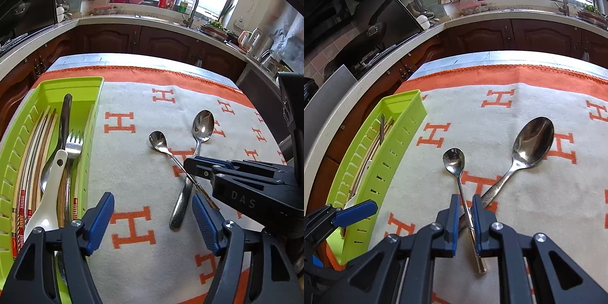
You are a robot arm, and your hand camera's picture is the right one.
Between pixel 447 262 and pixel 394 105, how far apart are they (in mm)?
288

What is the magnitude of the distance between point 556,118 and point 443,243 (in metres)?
0.195

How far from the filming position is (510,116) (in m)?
0.181

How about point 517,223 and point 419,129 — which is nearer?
point 517,223

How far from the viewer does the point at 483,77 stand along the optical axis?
0.255 meters

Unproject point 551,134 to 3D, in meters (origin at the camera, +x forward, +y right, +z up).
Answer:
(0.125, 0.100, 0.019)

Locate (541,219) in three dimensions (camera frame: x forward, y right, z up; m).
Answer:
(0.106, 0.081, -0.064)

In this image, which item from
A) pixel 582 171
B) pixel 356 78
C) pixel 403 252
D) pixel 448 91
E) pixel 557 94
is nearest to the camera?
pixel 403 252

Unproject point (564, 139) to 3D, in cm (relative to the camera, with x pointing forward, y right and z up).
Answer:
(13.8, 13.1, 1.8)

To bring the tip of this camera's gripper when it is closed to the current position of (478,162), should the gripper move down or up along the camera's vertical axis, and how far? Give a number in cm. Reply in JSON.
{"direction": "up", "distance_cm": 3.2}

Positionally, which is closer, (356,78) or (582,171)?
(582,171)

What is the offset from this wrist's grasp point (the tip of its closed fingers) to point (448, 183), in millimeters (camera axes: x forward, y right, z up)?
(36, -18, 9)

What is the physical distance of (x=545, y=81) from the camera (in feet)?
0.652

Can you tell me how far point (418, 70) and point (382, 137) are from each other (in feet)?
1.123

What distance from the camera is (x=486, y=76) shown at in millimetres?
253

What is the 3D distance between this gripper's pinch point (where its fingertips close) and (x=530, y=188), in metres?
0.066

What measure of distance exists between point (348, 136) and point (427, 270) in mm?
428

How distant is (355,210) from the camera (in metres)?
0.117

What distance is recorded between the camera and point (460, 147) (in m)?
0.183

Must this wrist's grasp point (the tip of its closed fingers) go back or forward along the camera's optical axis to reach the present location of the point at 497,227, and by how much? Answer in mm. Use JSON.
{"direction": "back", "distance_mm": 53}

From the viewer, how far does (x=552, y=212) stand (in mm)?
106

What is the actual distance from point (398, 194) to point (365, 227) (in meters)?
0.073

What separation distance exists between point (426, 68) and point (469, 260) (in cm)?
49.0

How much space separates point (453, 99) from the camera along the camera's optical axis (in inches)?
9.61

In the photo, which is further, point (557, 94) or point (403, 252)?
point (557, 94)

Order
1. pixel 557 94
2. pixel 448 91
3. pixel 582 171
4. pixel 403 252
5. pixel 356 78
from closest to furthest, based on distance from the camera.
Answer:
pixel 403 252 → pixel 582 171 → pixel 557 94 → pixel 448 91 → pixel 356 78

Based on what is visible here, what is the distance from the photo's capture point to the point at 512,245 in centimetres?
5.7
